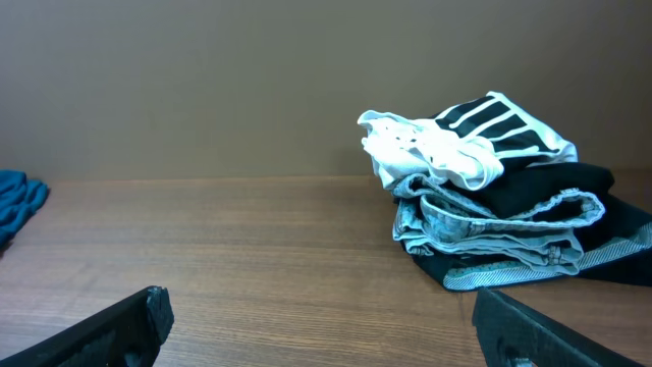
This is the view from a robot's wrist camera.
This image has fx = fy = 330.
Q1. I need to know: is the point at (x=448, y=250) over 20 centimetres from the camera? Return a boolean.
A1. True

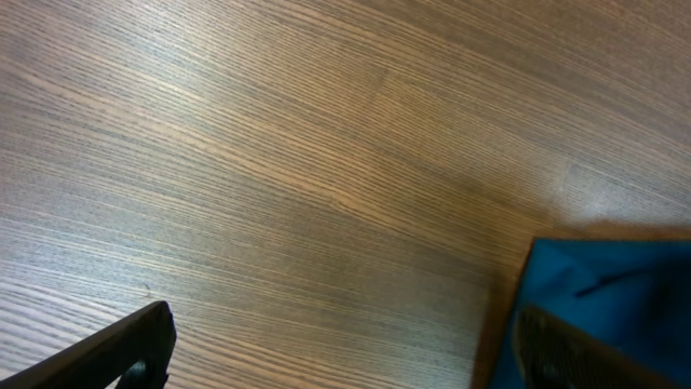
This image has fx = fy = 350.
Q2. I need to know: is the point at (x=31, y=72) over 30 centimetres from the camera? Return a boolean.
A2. False

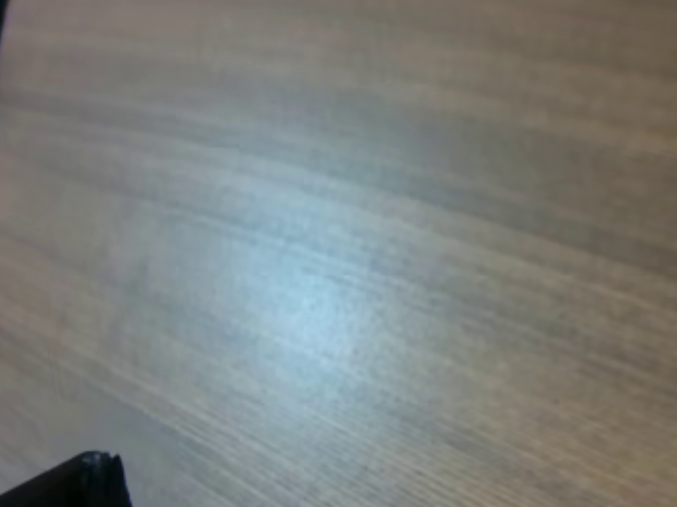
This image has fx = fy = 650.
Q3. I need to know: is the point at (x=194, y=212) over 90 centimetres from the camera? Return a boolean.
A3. False

